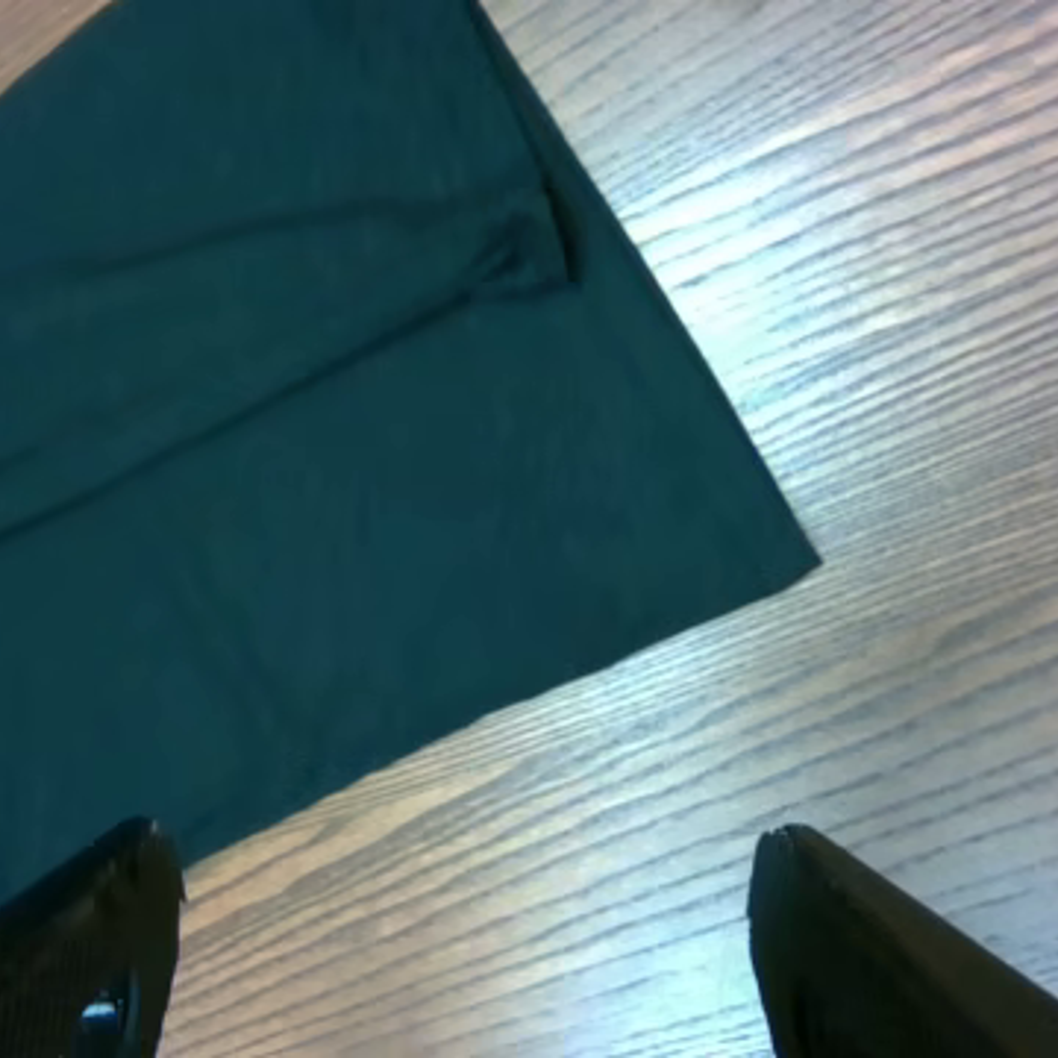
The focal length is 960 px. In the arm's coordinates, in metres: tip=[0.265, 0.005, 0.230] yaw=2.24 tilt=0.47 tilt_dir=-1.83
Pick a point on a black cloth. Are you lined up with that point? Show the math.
Black cloth: pixel (213, 456)
Going straight down, the gripper lands at: (667, 589)
Gap right in the image ≈ -0.176 m
Gap up in the image ≈ 0.044 m
Image right, in the arm's axes = (cos(yaw), sin(yaw)) = (cos(2.24), sin(2.24)) = (-0.620, 0.784)
Image up, in the arm's axes = (-sin(yaw), cos(yaw)) = (-0.784, -0.620)
Move = gap right × image right + gap up × image up = -0.176 × (-0.620, 0.784) + 0.044 × (-0.784, -0.620) = (0.075, -0.165) m
Goal = tip + move = (0.265, 0.005) + (0.075, -0.165) = (0.340, -0.160) m
Distance to move = √(0.075² + (-0.165)²) = 0.181 m
Lined up (within 0.02 m)? 0.181 ≥ 0.02, so no
